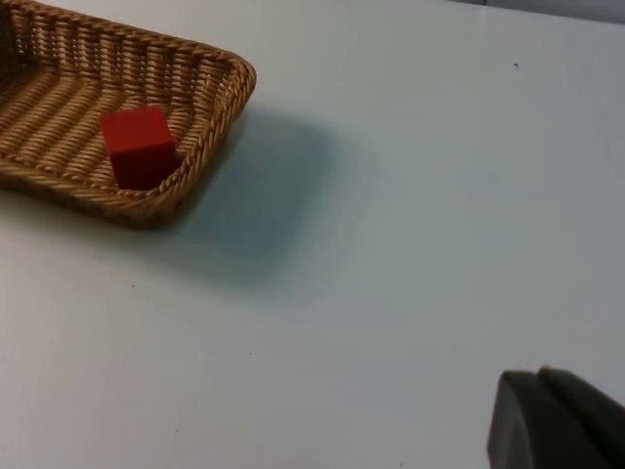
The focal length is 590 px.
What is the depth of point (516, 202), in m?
0.513
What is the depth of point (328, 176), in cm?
52.4
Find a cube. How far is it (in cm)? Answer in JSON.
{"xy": [138, 136], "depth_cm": 47.6}
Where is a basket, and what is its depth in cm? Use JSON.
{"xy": [72, 67], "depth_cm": 57.8}
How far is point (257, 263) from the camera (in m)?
0.460
